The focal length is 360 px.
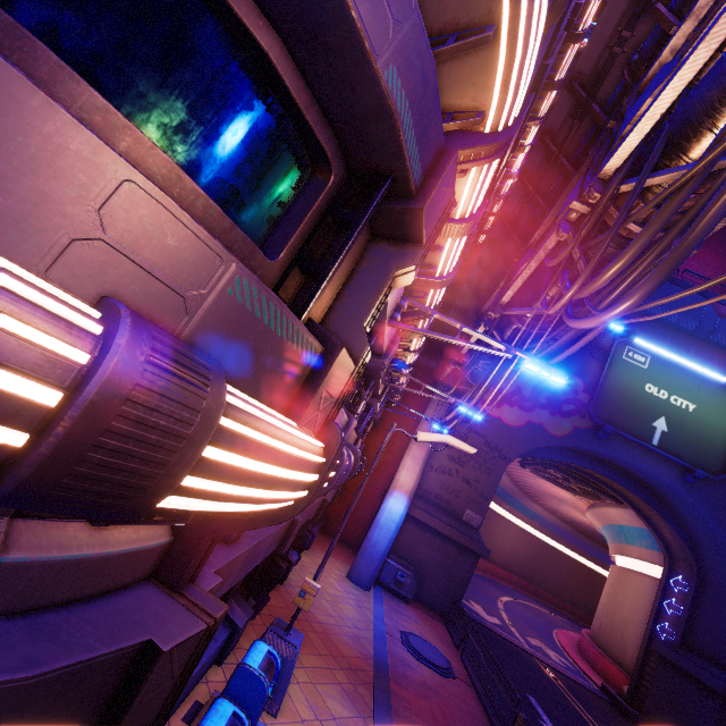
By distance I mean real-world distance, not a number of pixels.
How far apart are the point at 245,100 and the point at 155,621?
3829mm

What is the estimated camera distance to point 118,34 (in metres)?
2.10

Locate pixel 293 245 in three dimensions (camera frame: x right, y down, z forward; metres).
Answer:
(-0.58, -0.98, 3.04)

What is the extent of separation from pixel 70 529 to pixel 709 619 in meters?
30.0

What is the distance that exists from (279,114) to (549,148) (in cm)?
1029

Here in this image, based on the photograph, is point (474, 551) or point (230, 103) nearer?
point (230, 103)

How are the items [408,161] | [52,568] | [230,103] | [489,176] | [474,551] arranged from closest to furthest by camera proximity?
[52,568] → [230,103] → [408,161] → [489,176] → [474,551]

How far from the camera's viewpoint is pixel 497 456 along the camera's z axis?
20844 mm

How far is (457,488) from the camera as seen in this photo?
20422mm

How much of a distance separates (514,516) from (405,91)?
59.2 metres

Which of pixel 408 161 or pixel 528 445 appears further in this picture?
pixel 528 445

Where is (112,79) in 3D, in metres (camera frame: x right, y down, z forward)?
(-1.46, -1.65, 2.11)

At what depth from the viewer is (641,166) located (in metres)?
6.16

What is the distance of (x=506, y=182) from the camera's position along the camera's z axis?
21.1 m

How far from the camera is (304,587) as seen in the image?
7340 millimetres

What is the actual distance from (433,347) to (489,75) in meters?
21.5

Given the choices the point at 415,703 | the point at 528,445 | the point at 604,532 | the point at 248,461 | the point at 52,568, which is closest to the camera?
the point at 248,461

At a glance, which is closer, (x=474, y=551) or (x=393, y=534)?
(x=393, y=534)

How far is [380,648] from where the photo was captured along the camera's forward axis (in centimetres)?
1133

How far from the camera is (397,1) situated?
2475 mm

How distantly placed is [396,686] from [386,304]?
10.4 m

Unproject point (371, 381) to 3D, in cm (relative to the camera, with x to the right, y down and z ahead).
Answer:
(27, 59, 1148)

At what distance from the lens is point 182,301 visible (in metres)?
1.92
